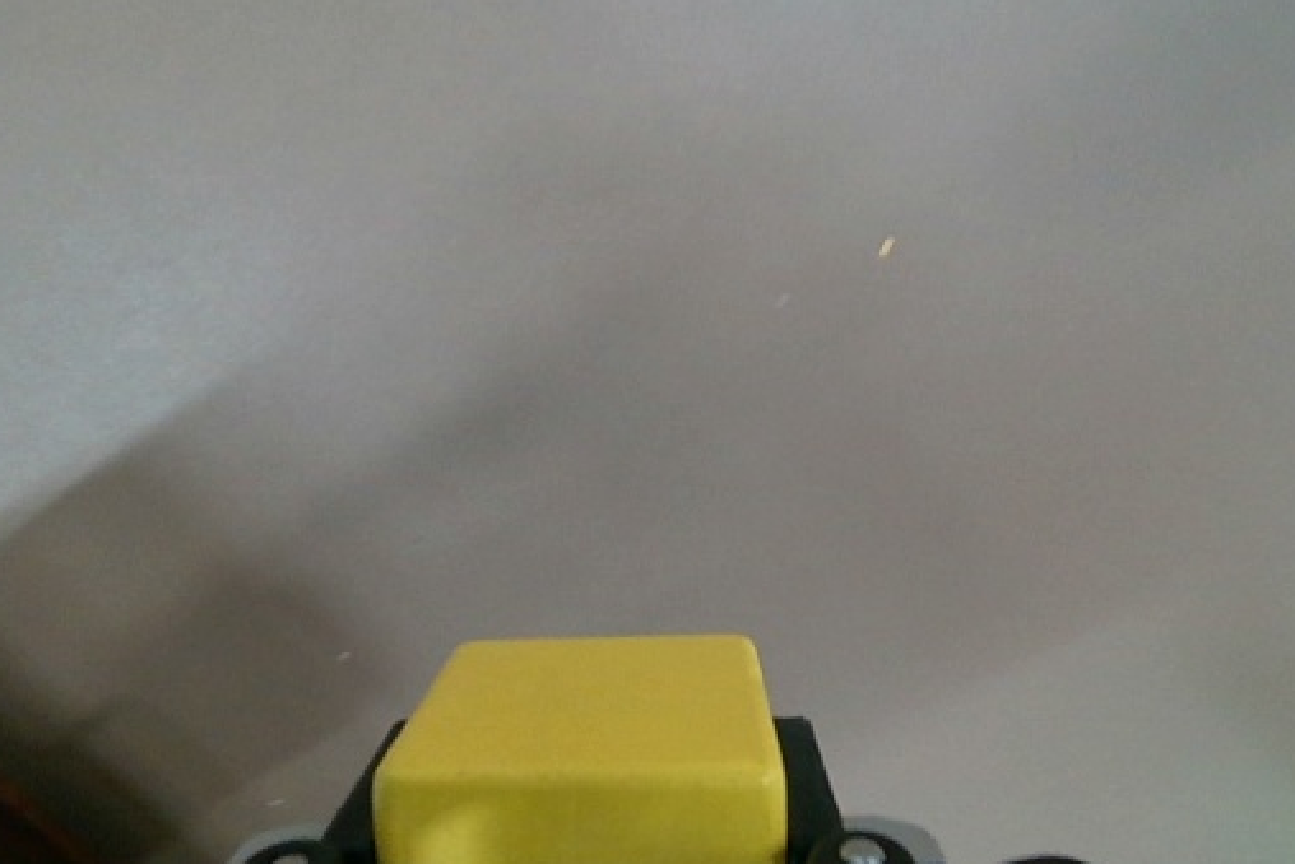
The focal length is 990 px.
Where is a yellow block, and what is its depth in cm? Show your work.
Pixel: (577, 796)
Opposite edges: (378, 825), (783, 825)
Span in pixels = 783 − 378 = 405 px
Physical span ≈ 4.9 cm
Depth = focal length × physical span / span in pixels = 990 × 4.9 / 405 = 12.0 cm
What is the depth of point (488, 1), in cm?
35.7
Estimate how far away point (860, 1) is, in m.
0.35
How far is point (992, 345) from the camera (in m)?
0.40
